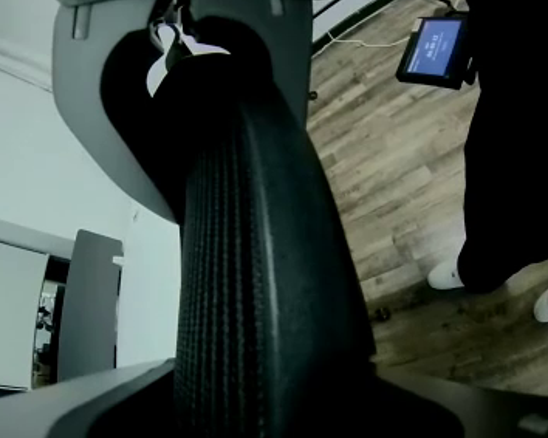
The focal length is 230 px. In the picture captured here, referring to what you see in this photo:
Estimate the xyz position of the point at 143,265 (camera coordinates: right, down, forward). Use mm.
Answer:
(-541, 184, 869)

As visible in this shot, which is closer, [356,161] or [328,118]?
[356,161]

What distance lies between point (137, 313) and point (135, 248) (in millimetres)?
336

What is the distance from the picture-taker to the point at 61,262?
3.365 ft

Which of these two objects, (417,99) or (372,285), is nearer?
(372,285)

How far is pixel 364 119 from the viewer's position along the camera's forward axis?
1421 mm

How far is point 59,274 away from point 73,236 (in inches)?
14.10

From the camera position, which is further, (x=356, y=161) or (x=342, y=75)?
(x=342, y=75)

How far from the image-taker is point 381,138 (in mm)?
1300

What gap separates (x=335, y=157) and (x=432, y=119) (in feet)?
1.98

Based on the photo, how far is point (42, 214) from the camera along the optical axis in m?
0.88

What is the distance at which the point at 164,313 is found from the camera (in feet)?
2.15

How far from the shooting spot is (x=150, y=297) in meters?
0.74

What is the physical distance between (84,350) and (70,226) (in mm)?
641

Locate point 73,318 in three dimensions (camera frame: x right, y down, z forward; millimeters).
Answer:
(-849, 401, 735)

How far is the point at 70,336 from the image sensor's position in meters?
0.69

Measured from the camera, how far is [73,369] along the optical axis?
62.9cm

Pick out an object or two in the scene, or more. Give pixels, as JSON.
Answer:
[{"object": "office chair", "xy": [250, 288]}]
